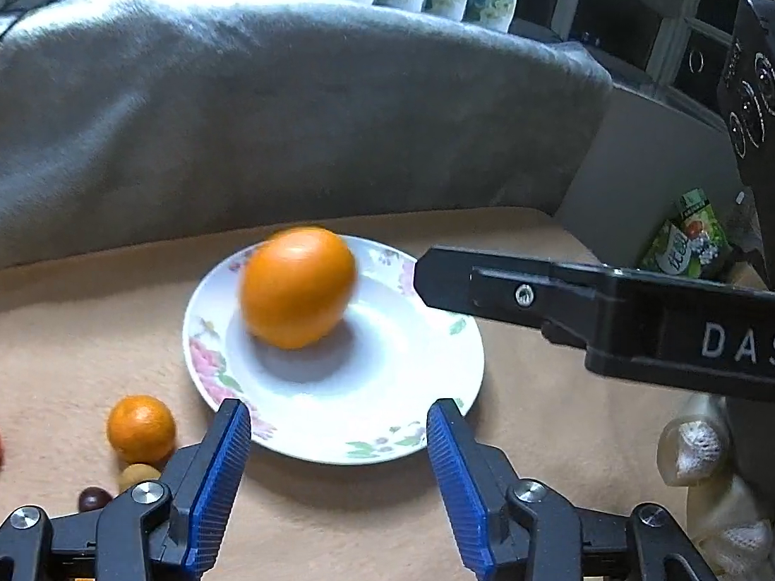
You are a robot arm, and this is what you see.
the big orange @ (x=298, y=282) grasp width: 6.1 centimeters
the white flowered plate depth estimate: 24.8 centimeters
